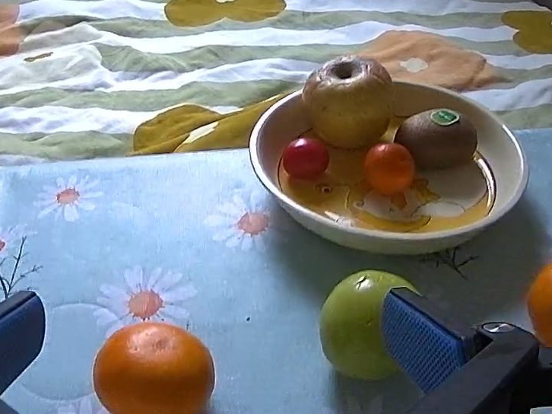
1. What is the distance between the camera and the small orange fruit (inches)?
14.3 inches
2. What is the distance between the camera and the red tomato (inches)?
15.4 inches
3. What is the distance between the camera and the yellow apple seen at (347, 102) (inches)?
15.4 inches
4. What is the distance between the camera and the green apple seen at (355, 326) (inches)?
10.0 inches
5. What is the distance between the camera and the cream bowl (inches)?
12.7 inches
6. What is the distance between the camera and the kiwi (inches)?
15.1 inches
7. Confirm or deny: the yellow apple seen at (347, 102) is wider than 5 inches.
no
